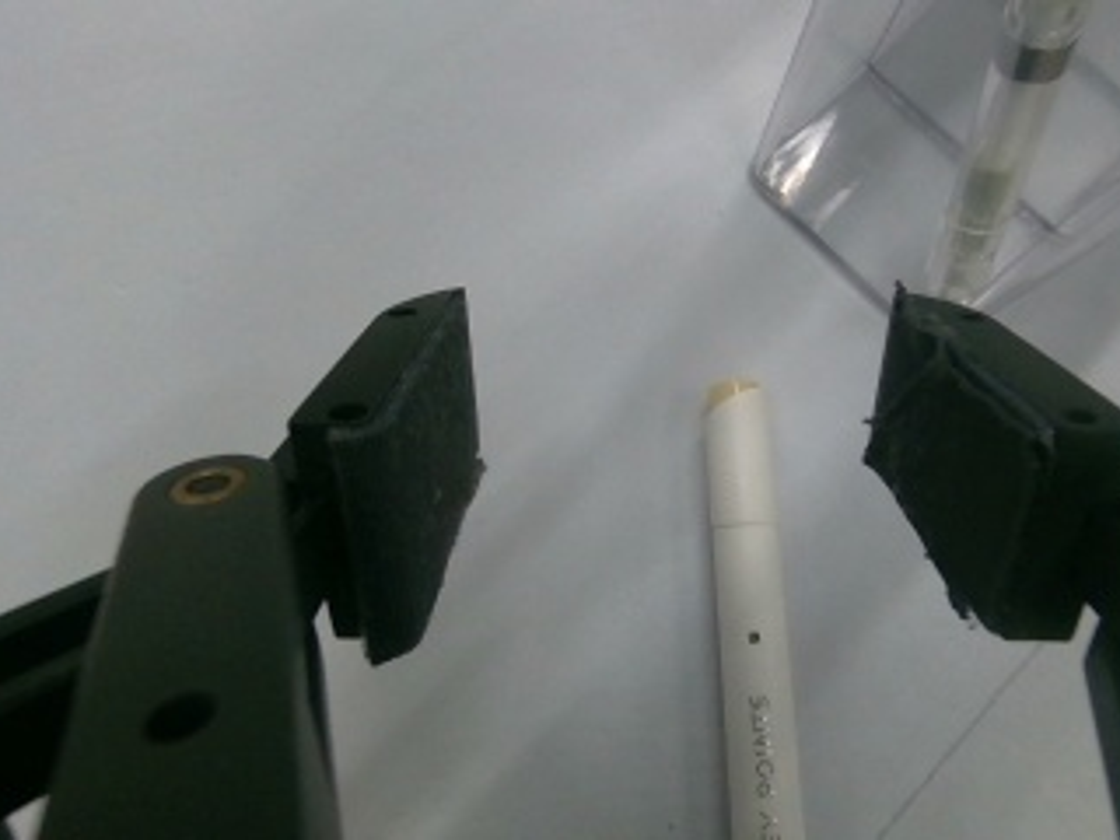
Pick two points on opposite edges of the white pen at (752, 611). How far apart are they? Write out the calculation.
True size ≈ 1.3 cm
Endpoints: (714, 614), (784, 609)
Apparent size = √((784 - 714)² + (614 - 609)²) = 70 px
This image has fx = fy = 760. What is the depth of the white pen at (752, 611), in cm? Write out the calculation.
Distance from the camera = focal length × true size / apparent size = 760 × 1.3 / 70 = 14.1 cm
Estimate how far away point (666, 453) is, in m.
0.15
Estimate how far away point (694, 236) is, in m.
0.17
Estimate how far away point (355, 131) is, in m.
0.17
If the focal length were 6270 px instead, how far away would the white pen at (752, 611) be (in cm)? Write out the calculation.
Distance from the camera = focal length × true size / apparent size = 6270 × 1.3 / 70 = 116.4 cm
